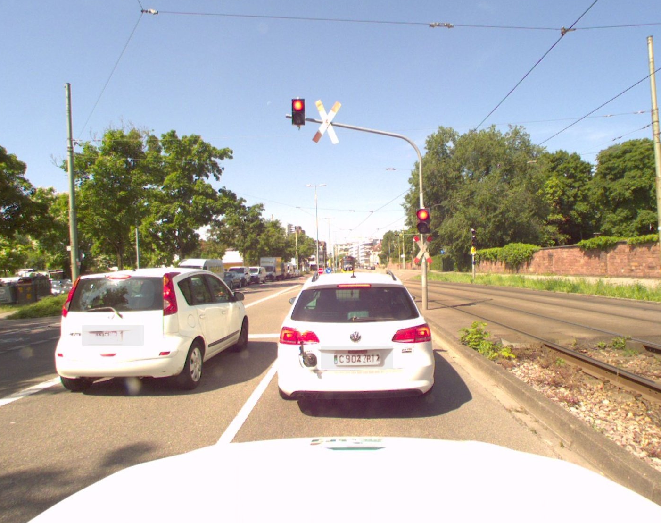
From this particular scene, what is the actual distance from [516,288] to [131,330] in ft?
65.4

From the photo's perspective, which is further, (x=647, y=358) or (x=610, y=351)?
(x=610, y=351)

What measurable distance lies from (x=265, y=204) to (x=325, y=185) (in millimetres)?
11464

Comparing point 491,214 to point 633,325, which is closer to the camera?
point 633,325

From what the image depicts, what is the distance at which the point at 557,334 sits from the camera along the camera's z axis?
8.21 m

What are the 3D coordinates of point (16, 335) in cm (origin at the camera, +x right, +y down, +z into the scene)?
(-860, 201, 1277)

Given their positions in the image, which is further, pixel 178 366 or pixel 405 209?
pixel 405 209

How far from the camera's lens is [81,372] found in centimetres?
545

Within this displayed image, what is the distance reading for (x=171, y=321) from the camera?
5.56 m

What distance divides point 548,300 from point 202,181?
2886 centimetres

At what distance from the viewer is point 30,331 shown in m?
13.7

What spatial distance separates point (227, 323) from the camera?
735cm

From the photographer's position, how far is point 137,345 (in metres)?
5.44

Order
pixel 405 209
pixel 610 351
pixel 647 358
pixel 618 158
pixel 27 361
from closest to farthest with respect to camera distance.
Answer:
pixel 647 358
pixel 610 351
pixel 27 361
pixel 405 209
pixel 618 158

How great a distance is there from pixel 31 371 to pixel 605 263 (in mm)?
27129

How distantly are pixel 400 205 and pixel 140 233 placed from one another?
131 feet

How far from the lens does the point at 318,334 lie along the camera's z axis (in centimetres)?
485

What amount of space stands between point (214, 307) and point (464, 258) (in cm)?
5016

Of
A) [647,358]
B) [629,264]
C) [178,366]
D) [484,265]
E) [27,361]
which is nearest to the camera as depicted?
[178,366]

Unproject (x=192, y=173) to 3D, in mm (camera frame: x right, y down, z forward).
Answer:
(-10281, -6503, 34524)

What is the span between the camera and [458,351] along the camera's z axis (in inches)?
303

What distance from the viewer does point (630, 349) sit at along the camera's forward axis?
729 centimetres

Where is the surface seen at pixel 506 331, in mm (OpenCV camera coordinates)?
(3418, 1337, 8780)
